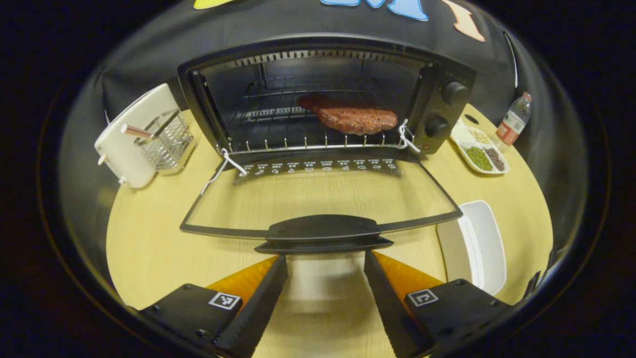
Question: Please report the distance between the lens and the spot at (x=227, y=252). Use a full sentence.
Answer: The camera sees the spot at (x=227, y=252) at a depth of 169 mm.

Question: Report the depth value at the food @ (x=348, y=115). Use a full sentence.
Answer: The food @ (x=348, y=115) appears at a camera distance of 179 mm.

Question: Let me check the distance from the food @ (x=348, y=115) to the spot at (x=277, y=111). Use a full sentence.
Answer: Between the food @ (x=348, y=115) and the spot at (x=277, y=111), the distance is 159 mm.

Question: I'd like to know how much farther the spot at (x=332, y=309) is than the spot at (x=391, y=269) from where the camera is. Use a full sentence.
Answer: The spot at (x=332, y=309) is more remote from the camera than the spot at (x=391, y=269) by 23 mm.

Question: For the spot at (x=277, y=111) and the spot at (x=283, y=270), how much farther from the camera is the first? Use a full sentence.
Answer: The distance from the camera to the spot at (x=277, y=111) minus the distance to the spot at (x=283, y=270) comes out to 154 mm.

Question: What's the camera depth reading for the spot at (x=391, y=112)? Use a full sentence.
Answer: The estimated depth of the spot at (x=391, y=112) from the camera is 188 mm.

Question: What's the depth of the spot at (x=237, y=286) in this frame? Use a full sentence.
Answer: The distance between the camera and the spot at (x=237, y=286) comes out to 83 mm.

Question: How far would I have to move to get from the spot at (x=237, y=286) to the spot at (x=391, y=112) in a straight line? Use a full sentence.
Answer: Going straight from the spot at (x=237, y=286) to the spot at (x=391, y=112) covers 245 mm.

